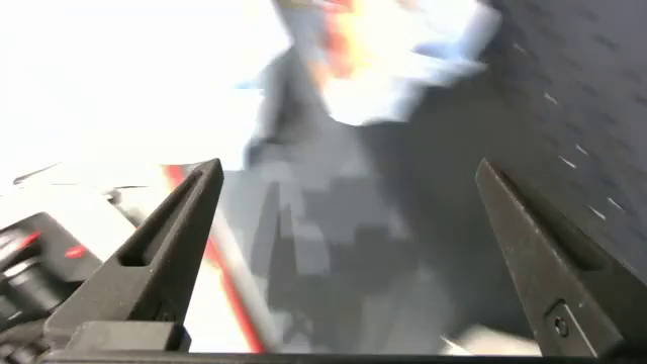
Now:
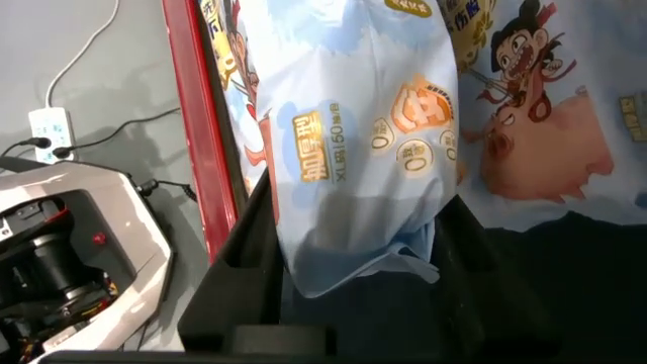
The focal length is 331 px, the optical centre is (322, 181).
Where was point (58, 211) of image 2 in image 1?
[26, 237]
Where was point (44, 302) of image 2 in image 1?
[35, 322]
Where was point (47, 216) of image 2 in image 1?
[16, 245]
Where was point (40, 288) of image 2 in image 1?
[28, 314]
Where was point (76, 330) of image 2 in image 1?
hidden
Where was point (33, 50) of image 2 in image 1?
out of view
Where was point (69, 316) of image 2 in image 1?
hidden
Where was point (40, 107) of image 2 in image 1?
out of view
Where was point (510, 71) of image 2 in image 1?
out of view
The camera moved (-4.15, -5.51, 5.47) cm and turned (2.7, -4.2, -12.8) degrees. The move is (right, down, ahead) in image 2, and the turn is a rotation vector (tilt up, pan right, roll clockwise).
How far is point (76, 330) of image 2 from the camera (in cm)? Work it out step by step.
Match in image 1: hidden, so can't triangulate
Depth ≈ 76.6 cm
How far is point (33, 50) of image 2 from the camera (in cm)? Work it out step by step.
Match in image 1: out of view, so can't triangulate
Depth ≈ 107.2 cm
